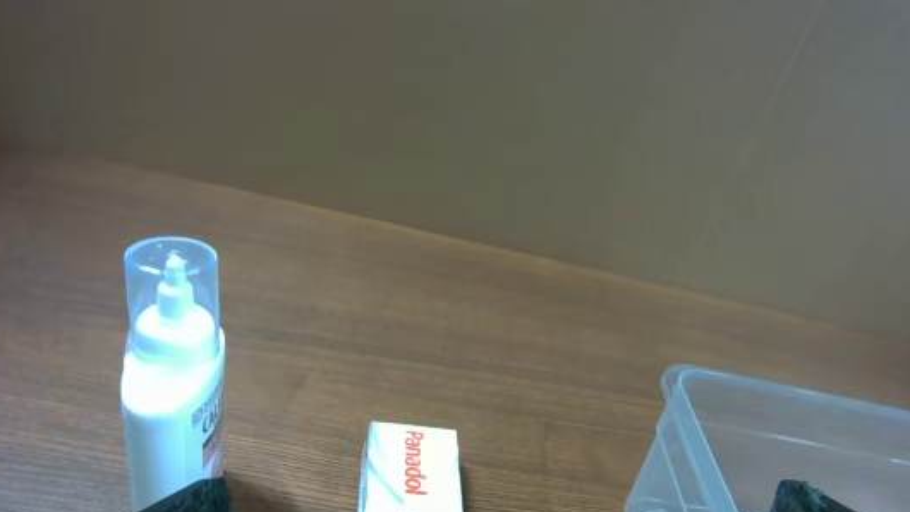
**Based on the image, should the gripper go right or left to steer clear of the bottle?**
Right.

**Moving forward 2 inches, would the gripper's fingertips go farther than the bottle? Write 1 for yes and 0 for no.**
0

